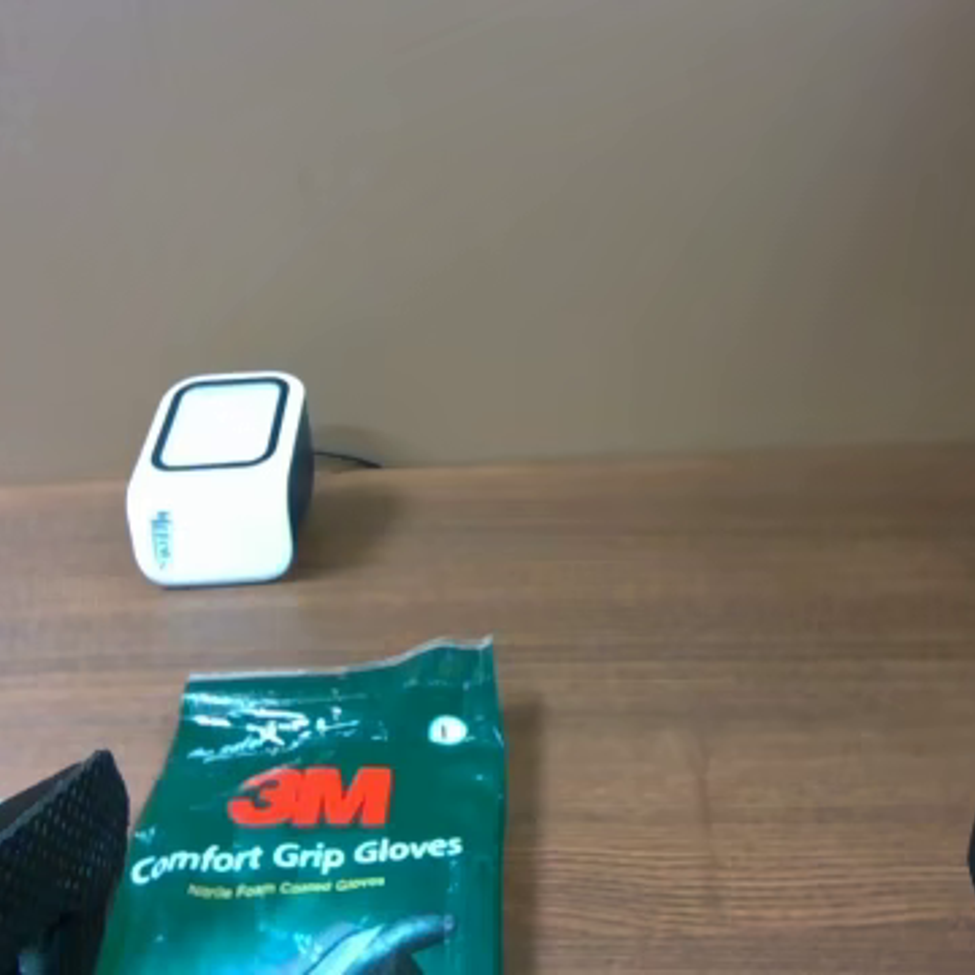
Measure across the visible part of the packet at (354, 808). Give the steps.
Actual span ≈ 13.2 cm
Edges: (144, 808), (502, 808)
Apparent span = 502 - 144 = 358 px
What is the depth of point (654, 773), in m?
0.351
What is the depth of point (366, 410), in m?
0.620
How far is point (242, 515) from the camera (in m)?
0.479
